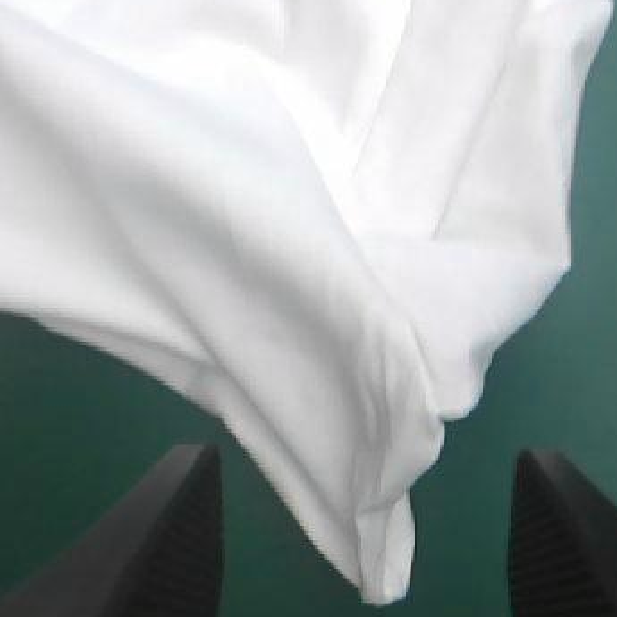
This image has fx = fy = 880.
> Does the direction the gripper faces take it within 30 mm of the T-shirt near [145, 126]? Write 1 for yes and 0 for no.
0
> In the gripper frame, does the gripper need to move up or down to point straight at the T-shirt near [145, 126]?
Up.
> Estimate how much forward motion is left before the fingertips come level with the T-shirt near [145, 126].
About 144 mm.
